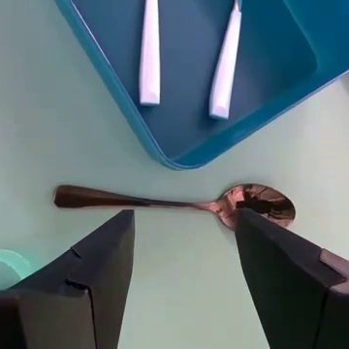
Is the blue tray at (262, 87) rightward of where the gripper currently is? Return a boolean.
true
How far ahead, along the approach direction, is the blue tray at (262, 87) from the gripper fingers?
16.6 centimeters
